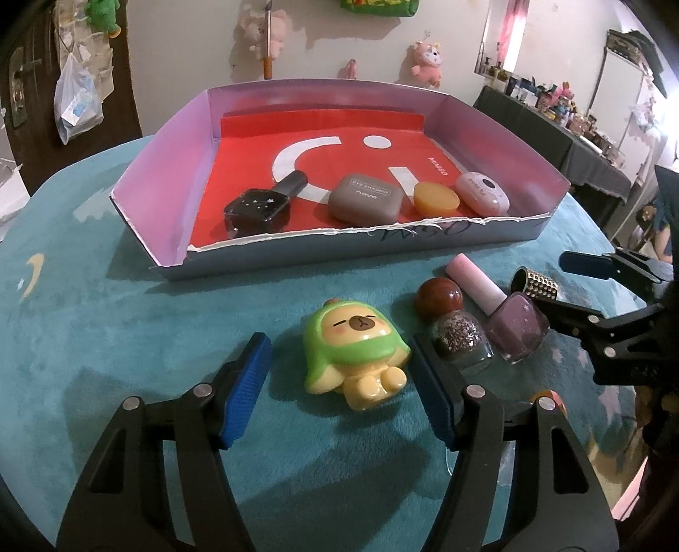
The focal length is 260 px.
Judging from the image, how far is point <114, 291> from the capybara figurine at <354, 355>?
approx. 16.2 cm
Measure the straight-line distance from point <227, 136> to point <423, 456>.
approx. 33.6 cm
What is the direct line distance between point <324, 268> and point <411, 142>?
approx. 22.5 cm
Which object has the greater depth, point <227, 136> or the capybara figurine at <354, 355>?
point <227, 136>
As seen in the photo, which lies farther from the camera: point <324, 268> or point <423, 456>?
point <324, 268>
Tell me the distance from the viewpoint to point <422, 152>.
approx. 27.1 cm
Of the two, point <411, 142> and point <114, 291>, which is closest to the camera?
point <114, 291>
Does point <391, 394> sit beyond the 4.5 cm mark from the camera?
yes
